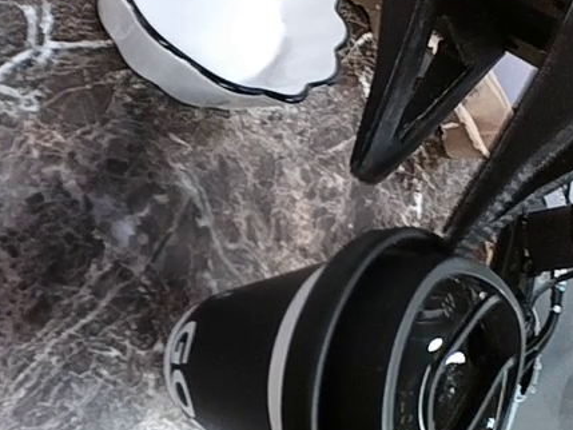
> Is the surface at (472, 422) located more distant from the camera compared to the surface at (524, 379)? (Y/N)
N
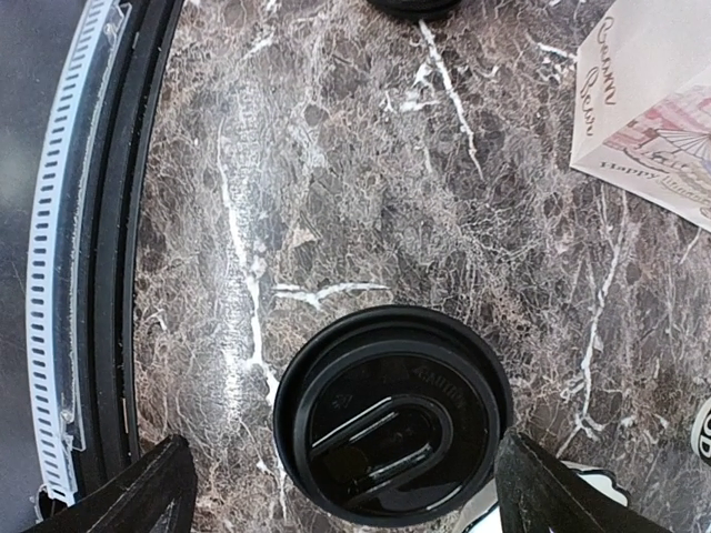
> Is the surface at (359, 374) located more distant from the camera compared to the surface at (63, 313)? (Y/N)
N
